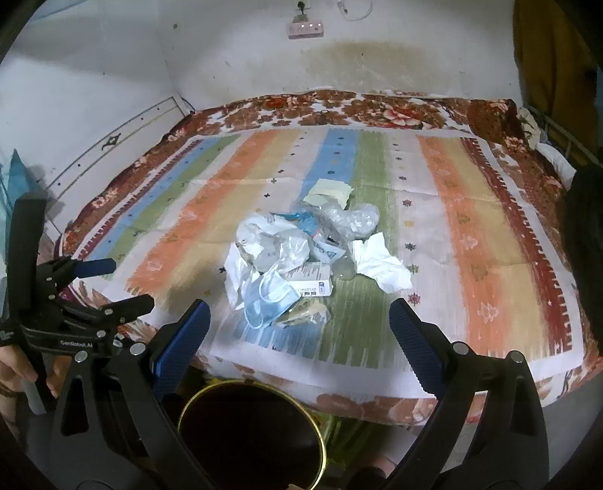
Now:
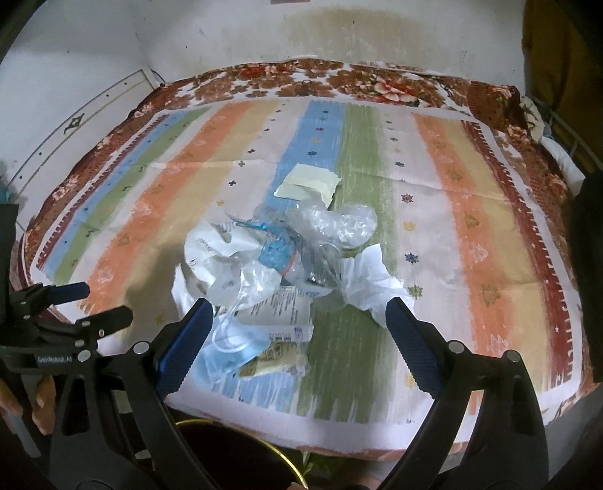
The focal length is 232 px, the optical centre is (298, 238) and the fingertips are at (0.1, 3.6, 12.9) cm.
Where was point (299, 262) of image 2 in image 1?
[322, 241]
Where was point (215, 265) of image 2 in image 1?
[263, 238]
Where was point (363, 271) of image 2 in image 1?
[370, 251]
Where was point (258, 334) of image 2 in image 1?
[292, 288]
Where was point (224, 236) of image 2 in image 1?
[269, 221]
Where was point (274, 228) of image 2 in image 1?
[305, 214]
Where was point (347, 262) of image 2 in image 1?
[357, 244]
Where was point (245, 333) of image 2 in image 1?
[283, 287]
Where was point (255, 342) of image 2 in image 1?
[289, 295]
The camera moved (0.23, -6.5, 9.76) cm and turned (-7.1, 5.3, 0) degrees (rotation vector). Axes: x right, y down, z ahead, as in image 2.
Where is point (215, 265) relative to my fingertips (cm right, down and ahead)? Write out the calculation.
In image 1: (263, 238)
Lens distortion: small
Without the rotation = (263, 238) rotated by (7.1, -5.3, 0) degrees = (240, 209)
Parallax in y = 209 - 265 = -56 px
Pixels from centre = 209 - 238 = -29 px
Depth = (focal length * move down - pixels from centre * move ahead) / parallax = (232 * (-6.5) - (-29) * 9.76) / (-56) = (-1508 - (-283.04)) / (-56) = -1224.96 / (-56) = 21.9 cm
Right of the camera ≈ -8.3 cm
Down from the camera ≈ 2.6 cm
Offset = (right, down, depth) - fingertips = (-8.3, 2.6, 21.9) - (0.1, 3.6, 12.9) = (-8.4, -1.0, 9.0) cm
Between the fingers? no
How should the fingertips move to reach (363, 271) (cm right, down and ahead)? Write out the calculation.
In image 1: (370, 251)
Lens distortion: small
Without the rotation = (370, 251) rotated by (7.1, -5.3, 0) degrees = (347, 222)
Parallax in y = 222 - 271 = -49 px
Pixels from centre = 222 - 238 = -16 px
Depth = (focal length * move down - pixels from centre * move ahead) / parallax = (232 * (-6.5) - (-16) * 9.76) / (-49) = (-1508 - (-156.16)) / (-49) = -1351.84 / (-49) = 27.6 cm
Right of the camera ≈ 7.9 cm
Down from the camera ≈ 4.0 cm
Offset = (right, down, depth) - fingertips = (7.9, 4.0, 27.6) - (0.1, 3.6, 12.9) = (7.8, 0.4, 14.7) cm
Between the fingers? no
